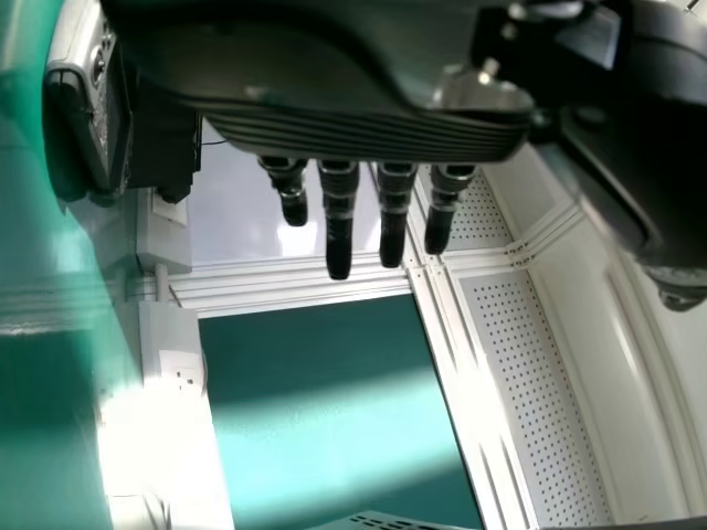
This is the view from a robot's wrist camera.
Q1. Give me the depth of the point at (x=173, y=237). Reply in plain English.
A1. The point at (x=173, y=237) appears at a camera distance of 61 centimeters.

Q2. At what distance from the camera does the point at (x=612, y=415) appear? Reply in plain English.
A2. Seen from the camera, the point at (x=612, y=415) lies at a depth of 73 centimeters.

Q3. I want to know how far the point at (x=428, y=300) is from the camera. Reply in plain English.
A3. In camera coordinates, the point at (x=428, y=300) has a depth of 80 centimeters.

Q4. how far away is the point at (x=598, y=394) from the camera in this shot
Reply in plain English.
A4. From where the picture was taken, the point at (x=598, y=394) is about 77 centimeters away.

